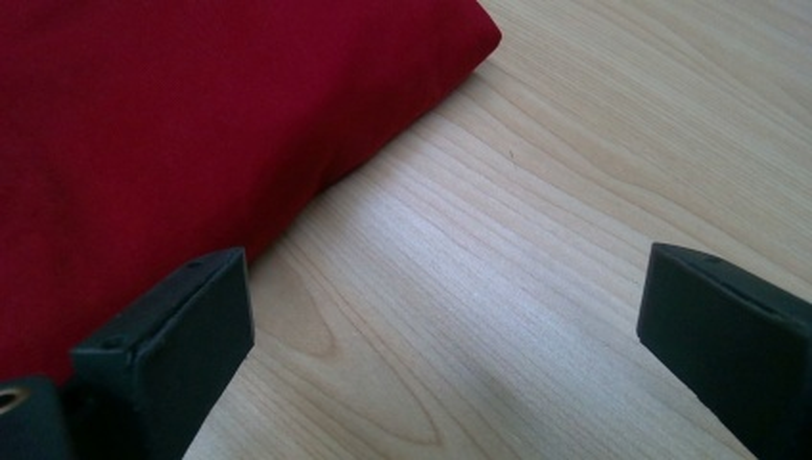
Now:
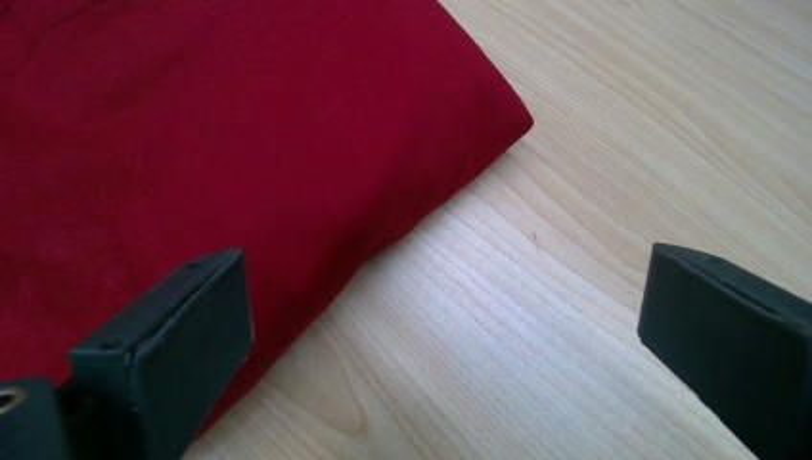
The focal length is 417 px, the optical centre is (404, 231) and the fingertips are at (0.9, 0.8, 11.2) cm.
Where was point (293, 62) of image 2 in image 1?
out of view
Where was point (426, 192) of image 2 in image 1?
[385, 117]
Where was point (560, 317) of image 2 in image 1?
[542, 232]
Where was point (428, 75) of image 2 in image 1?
out of view
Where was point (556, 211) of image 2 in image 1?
[534, 129]
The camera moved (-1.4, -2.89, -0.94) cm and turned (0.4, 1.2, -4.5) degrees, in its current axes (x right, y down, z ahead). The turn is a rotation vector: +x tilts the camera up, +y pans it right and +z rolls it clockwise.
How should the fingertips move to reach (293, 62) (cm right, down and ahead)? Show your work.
Same point in image 1: out of view, so can't triangulate
Estimated depth ≈ 15.0 cm
Right of the camera = (x - centre x) · depth / focal length = (293 - 404) · 15.0 / 417 = -4.0 cm
Down from the camera = (y - centre y) · depth / focal length = (62 - 231) · 15.0 / 417 = -6.1 cm
Offset = (right, down, depth) - fingertips = (-4.0, -6.1, 15.0) - (0.9, 0.8, 11.2) = (-4.9, -6.9, 3.8) cm
If I closed now, would that point be between the fingertips? no
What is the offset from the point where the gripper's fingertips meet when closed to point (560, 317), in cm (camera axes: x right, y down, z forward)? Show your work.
Same point in image 1: (542, 232)
Lens distortion: small
Without the rotation = (542, 232) rotated by (-0.4, -1.2, 4.5) degrees = (532, 245)
Parallax in y = 245 - 317 = -72 px
Pixels from centre = 245 - 231 = 14 px
Depth = (focal length · move down - pixels from centre · move ahead) / parallax = (417 · (-2.89) - 14 · (-0.94)) / (-72) = (-1205.13 - (-13.16)) / (-72) = -1191.97 / (-72) = 16.6 cm
Right of the camera = (x - centre x) · depth / focal length = (560 - 404) · 16.6 / 417 = 6.2 cm
Down from the camera = (y - centre y) · depth / focal length = (317 - 231) · 16.6 / 417 = 3.4 cm
Offset = (right, down, depth) - fingertips = (6.2, 3.4, 16.6) - (0.9, 0.8, 11.2) = (5.3, 2.6, 5.4) cm
If I closed now, would that point be between the fingertips? no
